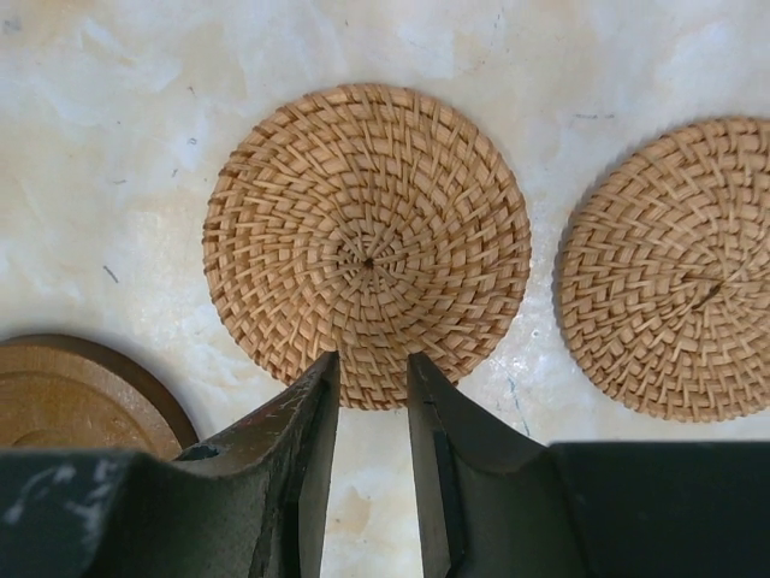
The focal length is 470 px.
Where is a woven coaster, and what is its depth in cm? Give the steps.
Position in the image: (367, 225)
Edge pixels: (215, 186), (519, 300)
Size in the image = √((519 − 215)² + (300 − 186)²) = 325 px
True size ≈ 10.6 cm
Depth = focal length × true size ÷ size in the image = 470 × 10.6 ÷ 325 = 15.3 cm
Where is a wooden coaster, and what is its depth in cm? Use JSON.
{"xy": [70, 391], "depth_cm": 16.6}
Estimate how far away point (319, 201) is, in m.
0.151
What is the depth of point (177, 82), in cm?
14.9
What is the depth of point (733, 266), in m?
0.148
